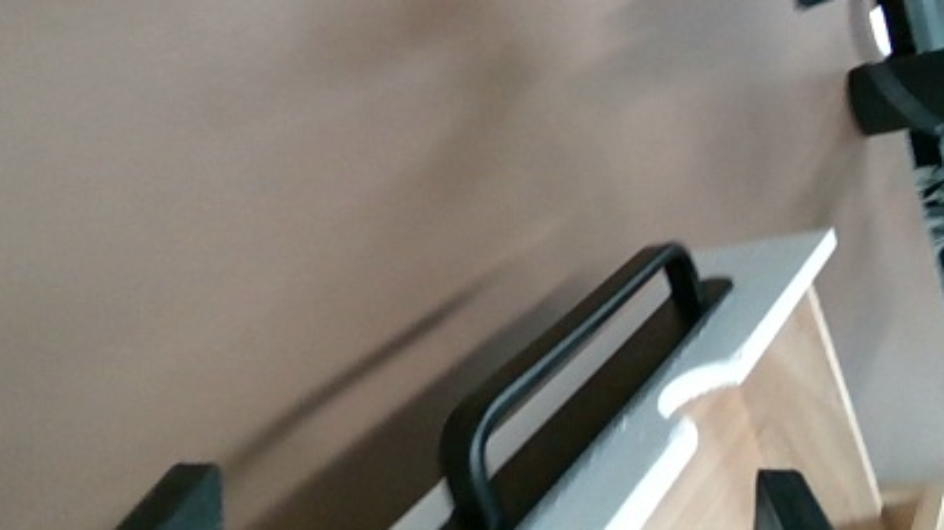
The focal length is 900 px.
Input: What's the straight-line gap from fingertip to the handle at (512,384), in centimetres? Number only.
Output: 12.9
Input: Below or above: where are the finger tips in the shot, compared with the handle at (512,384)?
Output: below
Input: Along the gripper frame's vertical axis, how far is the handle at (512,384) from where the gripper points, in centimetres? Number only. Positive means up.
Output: -2.7
